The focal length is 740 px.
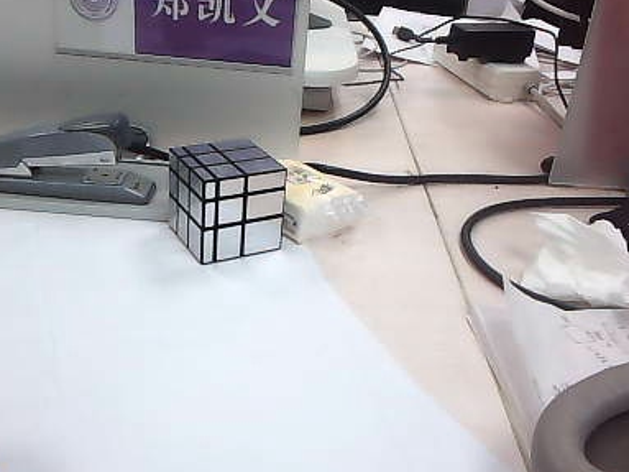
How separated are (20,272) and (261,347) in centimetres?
15.8

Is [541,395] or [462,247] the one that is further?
[462,247]

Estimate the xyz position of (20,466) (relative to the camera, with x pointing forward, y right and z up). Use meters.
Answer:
(0.306, -0.123, -0.096)

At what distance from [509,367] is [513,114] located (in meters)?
0.447

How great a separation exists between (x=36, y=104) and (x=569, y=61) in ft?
1.921

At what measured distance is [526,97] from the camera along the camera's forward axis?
83.6 cm

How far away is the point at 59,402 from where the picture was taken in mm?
343

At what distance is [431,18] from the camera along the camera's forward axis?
3.783 ft

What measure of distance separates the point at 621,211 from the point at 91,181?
375 mm

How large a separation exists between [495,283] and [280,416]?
19.1 centimetres

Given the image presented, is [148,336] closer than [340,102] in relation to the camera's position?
Yes

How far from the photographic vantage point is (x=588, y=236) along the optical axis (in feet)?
1.585

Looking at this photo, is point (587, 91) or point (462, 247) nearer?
point (462, 247)

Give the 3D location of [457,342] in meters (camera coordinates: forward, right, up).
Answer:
(0.418, 0.078, -0.058)

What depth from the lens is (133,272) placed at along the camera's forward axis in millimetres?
450

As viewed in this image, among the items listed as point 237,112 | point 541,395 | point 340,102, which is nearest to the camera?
point 541,395

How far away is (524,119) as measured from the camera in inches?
30.69

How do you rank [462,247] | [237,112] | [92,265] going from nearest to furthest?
[92,265] < [462,247] < [237,112]

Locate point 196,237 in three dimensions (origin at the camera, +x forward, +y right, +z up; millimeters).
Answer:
(465, -74, -1)

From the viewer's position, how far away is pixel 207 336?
39.9 cm

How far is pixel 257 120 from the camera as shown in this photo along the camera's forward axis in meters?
0.591

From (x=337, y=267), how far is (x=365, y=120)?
29.0 cm

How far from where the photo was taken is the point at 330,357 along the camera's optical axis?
394 mm
